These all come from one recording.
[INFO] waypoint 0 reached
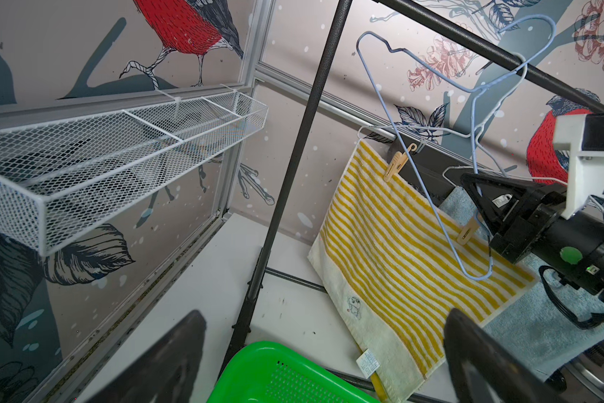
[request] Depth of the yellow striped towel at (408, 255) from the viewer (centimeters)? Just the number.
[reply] 41.8
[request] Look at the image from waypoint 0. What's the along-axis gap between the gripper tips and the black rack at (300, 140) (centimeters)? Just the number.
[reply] 29.6
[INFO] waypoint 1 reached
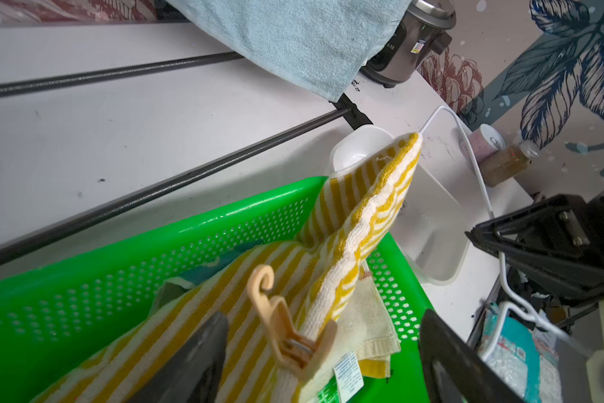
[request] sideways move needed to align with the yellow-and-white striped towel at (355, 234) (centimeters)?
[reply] right 2.4
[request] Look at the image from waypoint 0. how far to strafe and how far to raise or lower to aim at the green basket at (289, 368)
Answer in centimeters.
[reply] left 5.4; down 34.5
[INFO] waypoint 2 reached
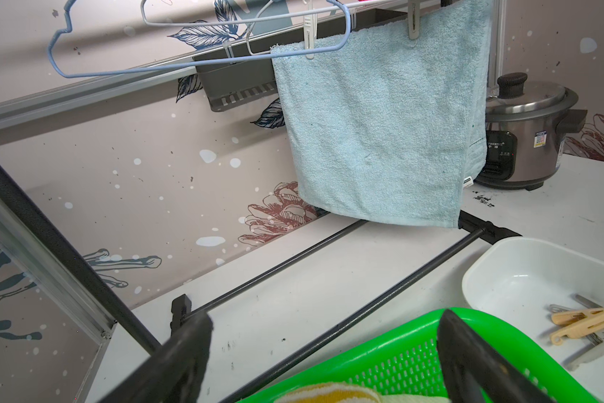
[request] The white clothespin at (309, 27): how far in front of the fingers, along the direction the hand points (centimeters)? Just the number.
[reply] 33.3
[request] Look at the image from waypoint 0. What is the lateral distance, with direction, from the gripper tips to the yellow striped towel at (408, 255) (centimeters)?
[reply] right 14.8
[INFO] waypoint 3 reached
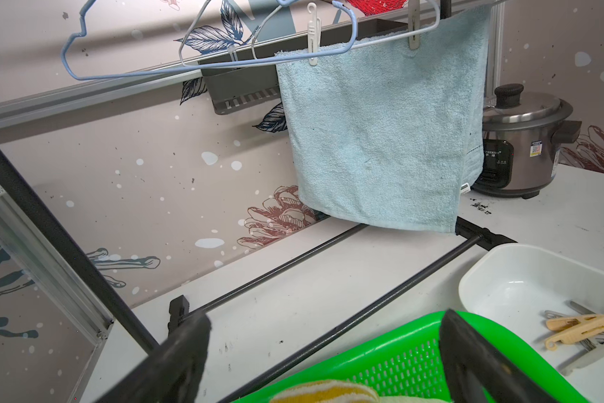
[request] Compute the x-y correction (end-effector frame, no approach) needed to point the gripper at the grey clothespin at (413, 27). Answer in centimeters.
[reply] right 12.1; up 11.7
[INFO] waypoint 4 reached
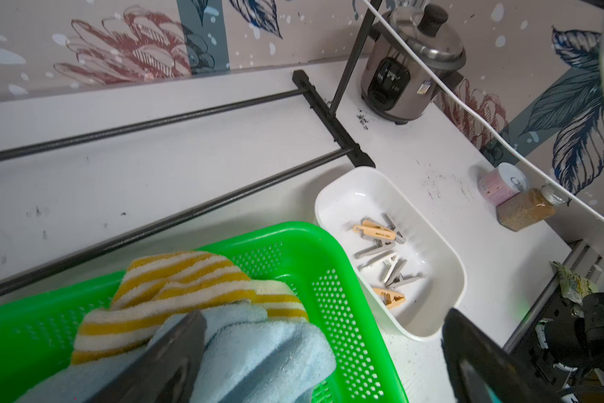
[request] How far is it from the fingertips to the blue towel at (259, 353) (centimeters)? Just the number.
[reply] 14.1
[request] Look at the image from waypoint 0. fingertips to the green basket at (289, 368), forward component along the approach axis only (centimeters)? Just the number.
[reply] 16.4
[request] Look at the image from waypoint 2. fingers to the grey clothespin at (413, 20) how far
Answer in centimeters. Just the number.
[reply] 35.3
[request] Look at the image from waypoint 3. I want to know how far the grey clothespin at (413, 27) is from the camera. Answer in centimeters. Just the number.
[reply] 32.5
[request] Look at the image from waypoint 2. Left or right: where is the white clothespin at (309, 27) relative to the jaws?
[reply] left
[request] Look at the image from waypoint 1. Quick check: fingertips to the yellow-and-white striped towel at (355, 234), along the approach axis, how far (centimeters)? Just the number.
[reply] 8.0
